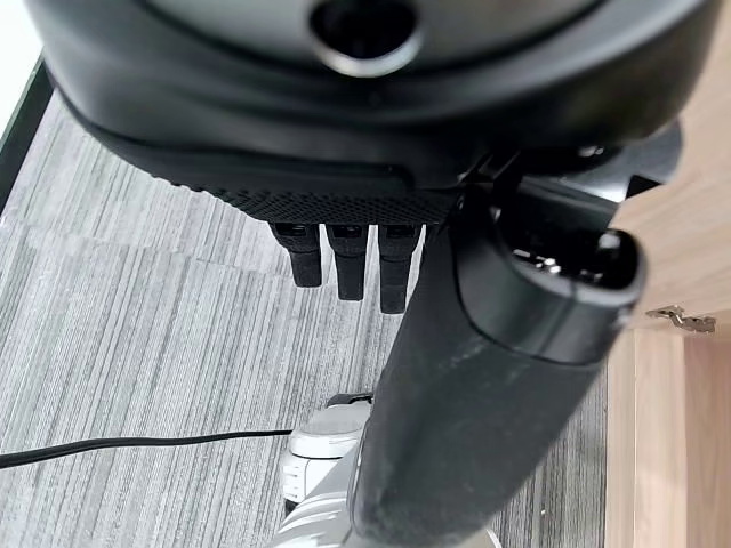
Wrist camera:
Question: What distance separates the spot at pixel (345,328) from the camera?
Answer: Roughly 25.8 inches.

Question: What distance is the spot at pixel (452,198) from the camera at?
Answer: Roughly 2.7 inches.

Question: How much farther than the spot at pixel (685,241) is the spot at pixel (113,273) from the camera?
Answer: Roughly 7.2 inches.

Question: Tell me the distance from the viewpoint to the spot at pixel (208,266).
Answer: Roughly 25.6 inches.

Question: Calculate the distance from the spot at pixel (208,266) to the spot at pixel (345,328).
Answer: Roughly 11.1 inches.

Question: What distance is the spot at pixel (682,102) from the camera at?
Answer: Roughly 2.0 inches.

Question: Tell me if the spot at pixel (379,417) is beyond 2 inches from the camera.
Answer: Yes.

